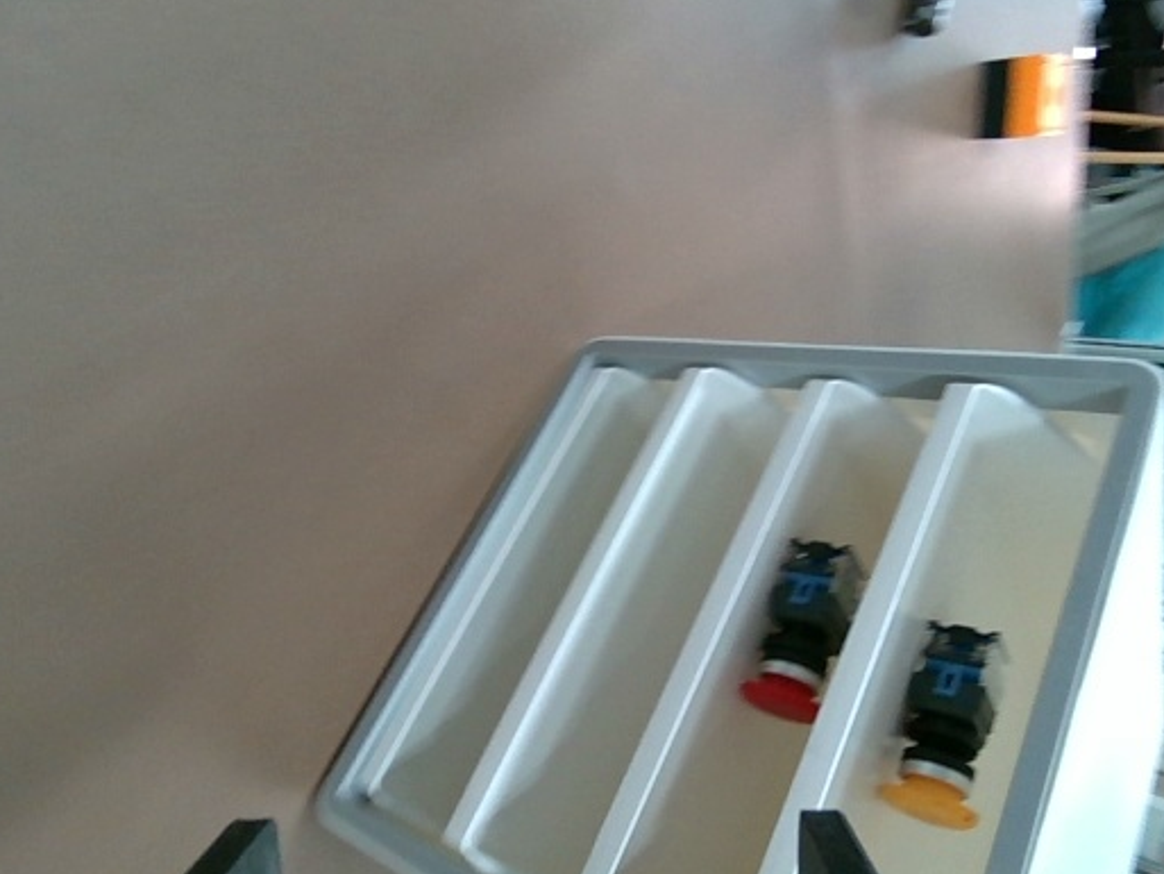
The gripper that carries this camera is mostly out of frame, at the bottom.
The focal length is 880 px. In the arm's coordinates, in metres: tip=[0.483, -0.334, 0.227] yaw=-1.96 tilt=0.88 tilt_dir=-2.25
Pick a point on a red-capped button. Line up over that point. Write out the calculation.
Red-capped button: at (802, 632)
Spot straight below the gripper: (79, 564)
Error right in the image ≈ 0.222 m
Error up in the image ≈ -0.062 m
Image right, in the arm's axes = (cos(yaw), sin(yaw)) = (cos(-1.96), sin(-1.96)) = (-0.379, -0.925)
Image up, in the arm's axes = (-sin(yaw), cos(yaw)) = (0.925, -0.379)
Move = error right × image right + error up × image up = 0.222 × (-0.379, -0.925) + (-0.062) × (0.925, -0.379) = (-0.141, -0.182) m
Target = tip + move = (0.483, -0.334) + (-0.141, -0.182) = (0.342, -0.516) m
Distance to move = √((-0.141)² + (-0.182)²) = 0.230 m
Already lined up (within 0.02 m)? 0.230 ≥ 0.02, so no
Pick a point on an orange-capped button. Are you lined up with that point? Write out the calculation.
Orange-capped button: at (945, 723)
Spot straight below the gripper: (79, 564)
Error right in the image ≈ 0.197 m
Error up in the image ≈ -0.067 m
Image right, in the arm's axes = (cos(yaw), sin(yaw)) = (cos(-1.96), sin(-1.96)) = (-0.379, -0.925)
Image up, in the arm's axes = (-sin(yaw), cos(yaw)) = (0.925, -0.379)
Move = error right × image right + error up × image up = 0.197 × (-0.379, -0.925) + (-0.067) × (0.925, -0.379) = (-0.137, -0.157) m
Target = tip + move = (0.483, -0.334) + (-0.137, -0.157) = (0.346, -0.491) m
Distance to move = √((-0.137)² + (-0.157)²) = 0.208 m
Lined up (within 0.02 m)? 0.208 ≥ 0.02, so no
